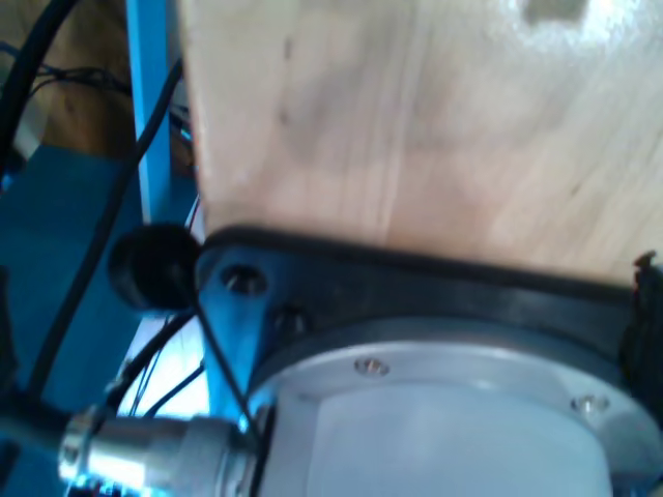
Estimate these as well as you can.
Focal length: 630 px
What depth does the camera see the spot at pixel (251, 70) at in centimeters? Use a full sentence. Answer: The distance between the lens and the spot at pixel (251, 70) is 12.0 cm.
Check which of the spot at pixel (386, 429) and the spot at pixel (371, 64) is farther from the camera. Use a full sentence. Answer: Seen from the camera, of the spot at pixel (386, 429) and the spot at pixel (371, 64) the further one is the spot at pixel (386, 429).
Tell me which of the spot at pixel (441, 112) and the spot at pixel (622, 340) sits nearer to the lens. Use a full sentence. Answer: Of the spot at pixel (441, 112) and the spot at pixel (622, 340), the one in front from the camera's view is the spot at pixel (441, 112).
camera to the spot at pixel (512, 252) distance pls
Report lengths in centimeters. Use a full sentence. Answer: The depth of the spot at pixel (512, 252) is 14.5 cm.
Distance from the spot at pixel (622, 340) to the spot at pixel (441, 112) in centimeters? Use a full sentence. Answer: The spot at pixel (441, 112) and the spot at pixel (622, 340) are 7.2 cm apart.
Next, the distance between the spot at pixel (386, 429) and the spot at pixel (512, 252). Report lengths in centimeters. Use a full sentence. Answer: The estimated distance from the spot at pixel (512, 252) to the spot at pixel (386, 429) is 5.0 cm.
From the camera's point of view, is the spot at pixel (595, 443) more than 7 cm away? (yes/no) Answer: Yes.
